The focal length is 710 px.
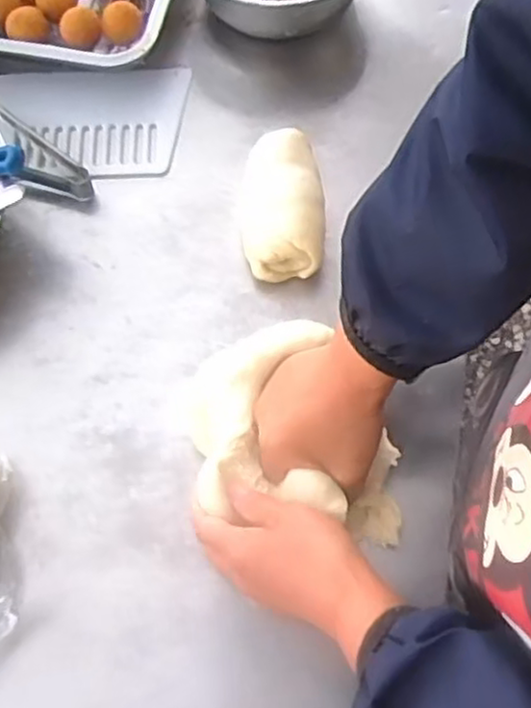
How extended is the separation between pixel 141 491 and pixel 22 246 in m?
0.238

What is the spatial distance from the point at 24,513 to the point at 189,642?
144mm

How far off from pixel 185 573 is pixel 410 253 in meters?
0.265

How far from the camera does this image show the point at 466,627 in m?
0.322

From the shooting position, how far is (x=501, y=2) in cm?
28.8

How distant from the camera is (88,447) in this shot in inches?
20.21

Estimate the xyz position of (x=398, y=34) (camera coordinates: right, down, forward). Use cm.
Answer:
(12.6, -30.6, 67.7)

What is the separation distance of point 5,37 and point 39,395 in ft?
1.082

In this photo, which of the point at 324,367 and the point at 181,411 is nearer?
the point at 324,367

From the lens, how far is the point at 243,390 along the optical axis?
1.569 ft

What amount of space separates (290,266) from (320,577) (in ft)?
0.822

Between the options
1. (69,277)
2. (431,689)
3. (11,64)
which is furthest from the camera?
(11,64)

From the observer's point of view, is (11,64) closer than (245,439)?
No

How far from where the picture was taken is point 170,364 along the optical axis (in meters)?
0.538

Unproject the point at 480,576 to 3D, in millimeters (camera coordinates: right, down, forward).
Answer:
(88, 92, 301)

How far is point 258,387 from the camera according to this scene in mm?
479

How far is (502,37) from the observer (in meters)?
0.296

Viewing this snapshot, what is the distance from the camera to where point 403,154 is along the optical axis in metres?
0.365

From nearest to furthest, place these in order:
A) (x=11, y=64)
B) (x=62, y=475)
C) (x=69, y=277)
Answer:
(x=62, y=475), (x=69, y=277), (x=11, y=64)

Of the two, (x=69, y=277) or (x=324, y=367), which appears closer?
(x=324, y=367)

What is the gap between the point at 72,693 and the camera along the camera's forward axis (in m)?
0.453

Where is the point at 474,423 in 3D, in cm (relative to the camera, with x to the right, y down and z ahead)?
(11.8, 3.9, 41.0)

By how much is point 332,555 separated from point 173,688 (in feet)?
0.528
